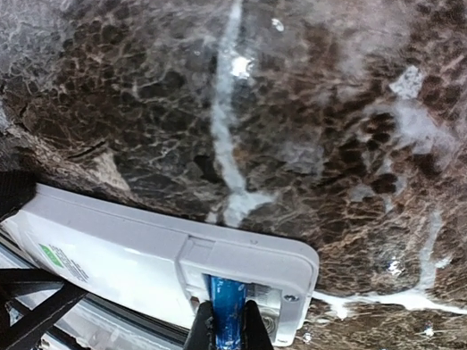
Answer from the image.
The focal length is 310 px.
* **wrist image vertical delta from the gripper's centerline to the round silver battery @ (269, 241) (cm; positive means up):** Not found.
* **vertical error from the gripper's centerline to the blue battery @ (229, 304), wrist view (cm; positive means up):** 1.5
